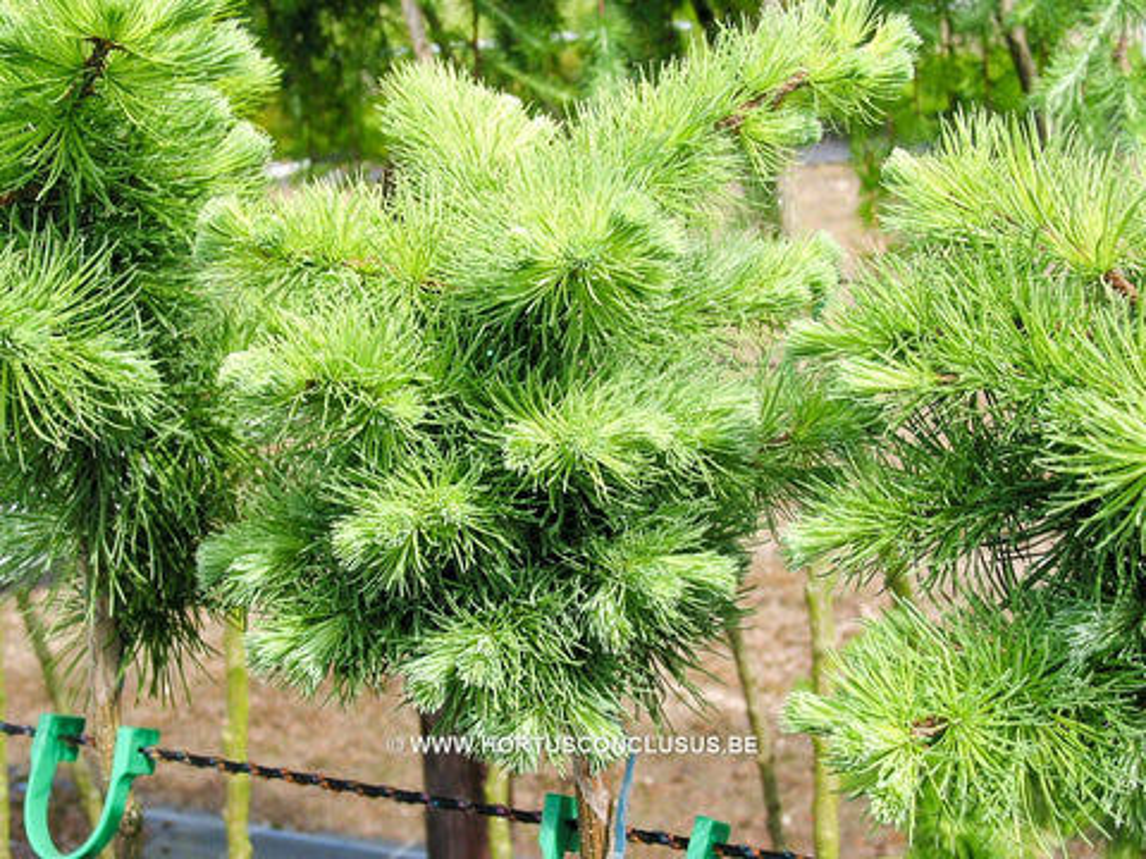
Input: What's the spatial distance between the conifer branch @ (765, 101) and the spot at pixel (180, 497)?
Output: It's about 35.9 cm.
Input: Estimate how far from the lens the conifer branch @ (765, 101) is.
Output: It's roughly 93.8 cm from the lens.
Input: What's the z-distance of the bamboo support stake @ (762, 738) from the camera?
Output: Approximately 148.5 cm.
